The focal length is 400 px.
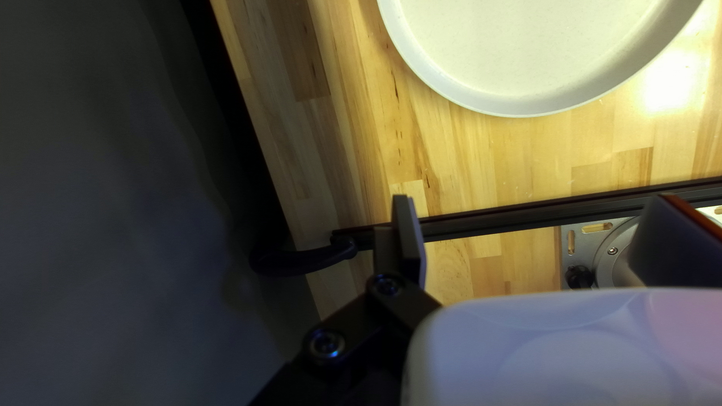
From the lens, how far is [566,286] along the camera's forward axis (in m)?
0.445

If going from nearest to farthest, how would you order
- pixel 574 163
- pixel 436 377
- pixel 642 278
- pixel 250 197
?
1. pixel 436 377
2. pixel 642 278
3. pixel 574 163
4. pixel 250 197

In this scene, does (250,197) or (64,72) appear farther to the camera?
(250,197)

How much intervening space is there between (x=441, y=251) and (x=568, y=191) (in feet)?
0.458

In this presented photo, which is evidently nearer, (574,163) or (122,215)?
(122,215)

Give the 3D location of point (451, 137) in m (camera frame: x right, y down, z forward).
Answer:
(0.086, -0.071, 0.382)

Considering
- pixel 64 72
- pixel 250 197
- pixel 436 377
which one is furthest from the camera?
pixel 250 197

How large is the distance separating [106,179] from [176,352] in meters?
0.174

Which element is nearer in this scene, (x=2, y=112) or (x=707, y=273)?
(x=707, y=273)

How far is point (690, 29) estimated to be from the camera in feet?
1.042

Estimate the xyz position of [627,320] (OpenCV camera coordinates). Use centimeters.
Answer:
(4.8, 2.0, 7.3)

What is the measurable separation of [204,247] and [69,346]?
0.172m

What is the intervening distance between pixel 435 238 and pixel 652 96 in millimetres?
227

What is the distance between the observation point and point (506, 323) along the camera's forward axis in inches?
2.89

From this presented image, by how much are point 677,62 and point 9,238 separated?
0.517 metres

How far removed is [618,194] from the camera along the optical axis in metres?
0.387

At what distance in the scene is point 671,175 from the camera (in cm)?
37.5

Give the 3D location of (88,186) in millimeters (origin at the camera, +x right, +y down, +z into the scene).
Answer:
(-221, -21, 325)

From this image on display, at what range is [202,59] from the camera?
485 millimetres

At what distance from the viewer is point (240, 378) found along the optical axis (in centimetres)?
47.4

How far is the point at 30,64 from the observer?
29.3cm

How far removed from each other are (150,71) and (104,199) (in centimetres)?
15.1

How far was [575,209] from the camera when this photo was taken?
0.390 meters
